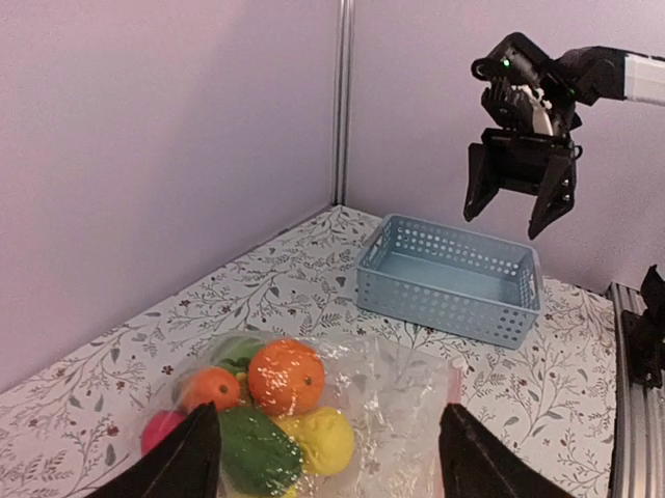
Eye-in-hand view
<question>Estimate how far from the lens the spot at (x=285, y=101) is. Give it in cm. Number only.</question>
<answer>68.5</answer>
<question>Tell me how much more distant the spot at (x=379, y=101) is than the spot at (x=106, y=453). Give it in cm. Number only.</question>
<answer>49.2</answer>
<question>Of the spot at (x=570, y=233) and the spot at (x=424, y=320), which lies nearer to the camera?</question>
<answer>spot at (x=424, y=320)</answer>
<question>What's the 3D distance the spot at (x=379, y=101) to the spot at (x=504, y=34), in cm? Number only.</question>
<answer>33.4</answer>
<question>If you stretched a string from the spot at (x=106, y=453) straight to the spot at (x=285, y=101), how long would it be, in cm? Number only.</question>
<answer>67.9</answer>
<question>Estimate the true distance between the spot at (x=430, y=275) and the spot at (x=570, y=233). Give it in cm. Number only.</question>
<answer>35.0</answer>
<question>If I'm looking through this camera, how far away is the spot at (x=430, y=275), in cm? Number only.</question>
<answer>64.1</answer>
